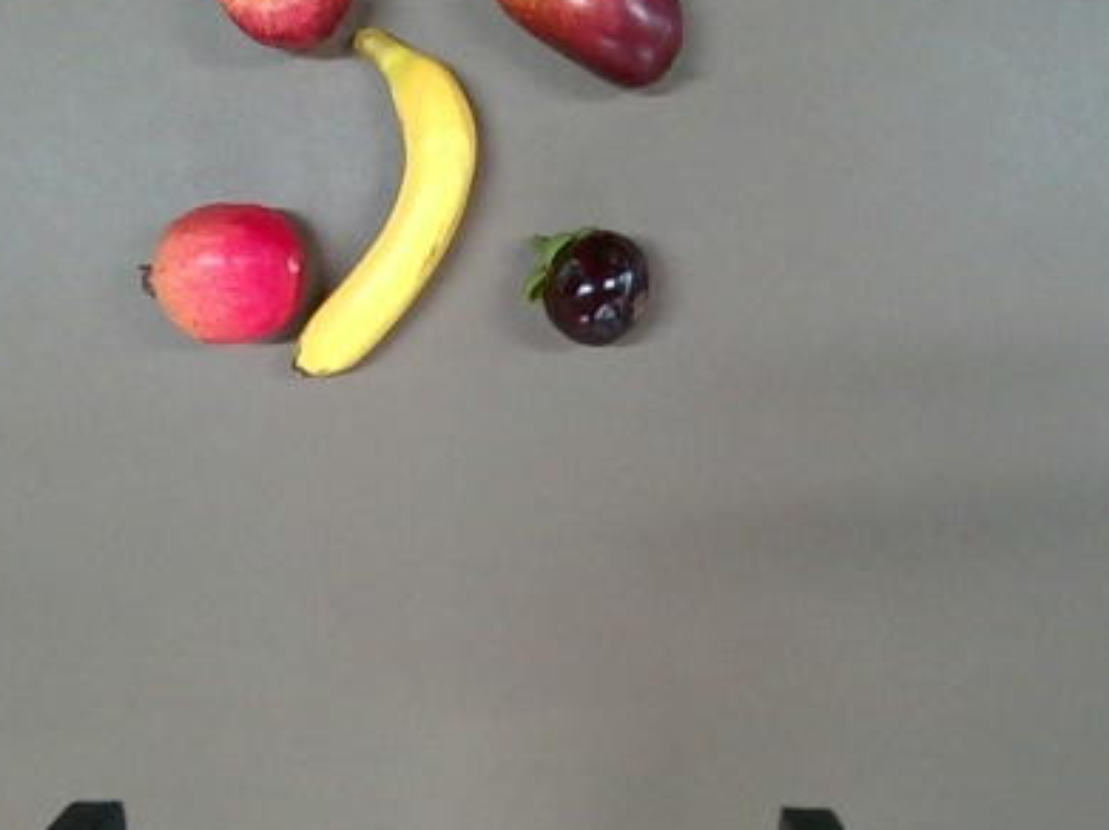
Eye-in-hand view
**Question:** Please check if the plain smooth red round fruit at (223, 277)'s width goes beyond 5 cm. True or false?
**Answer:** True

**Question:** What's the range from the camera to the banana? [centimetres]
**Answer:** 59.4 cm

